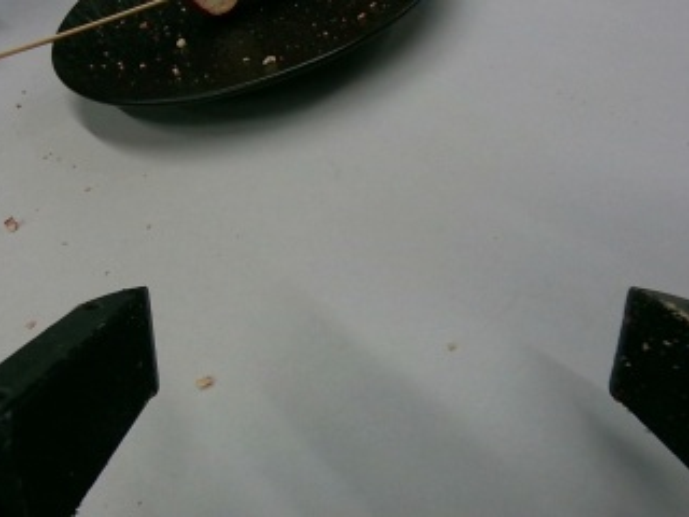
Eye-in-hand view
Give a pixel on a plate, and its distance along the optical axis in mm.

[207, 65], 209 millimetres

